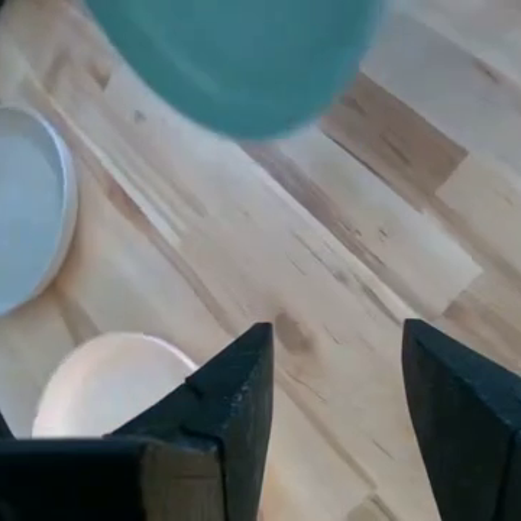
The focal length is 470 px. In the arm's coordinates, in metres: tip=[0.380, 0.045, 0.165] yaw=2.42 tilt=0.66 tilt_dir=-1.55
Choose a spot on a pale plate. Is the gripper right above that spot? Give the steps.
Pale plate: pixel (5, 193)
Spot straight below the gripper: (458, 325)
Offset right in the picture ≈ -0.396 m
Offset up in the picture ≈ 0.115 m
Picture right, in the arm's axes = (cos(yaw), sin(yaw)) = (cos(2.42), sin(2.42)) = (-0.751, 0.661)
Picture up, in the arm's axes = (-sin(yaw), cos(yaw)) = (-0.661, -0.751)
Move = offset right · picture right + offset up · picture up = -0.396 · (-0.751, 0.661) + 0.115 · (-0.661, -0.751) = (0.221, -0.348) m
Target = tip + move = (0.380, 0.045) + (0.221, -0.348) = (0.601, -0.303) m
Distance to move = √(0.221² + (-0.348)²) = 0.412 m
Lined up (within 0.02 m)? 0.412 ≥ 0.02, so no
